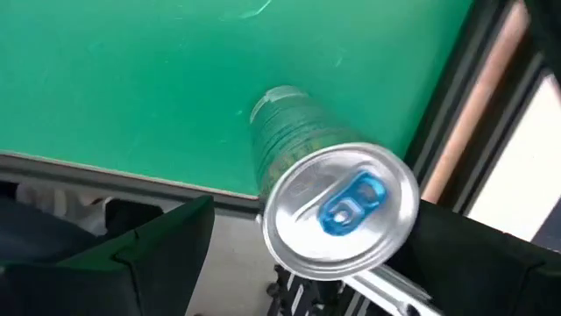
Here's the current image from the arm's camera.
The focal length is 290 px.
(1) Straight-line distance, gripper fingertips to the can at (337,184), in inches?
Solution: Around 1.0 in.
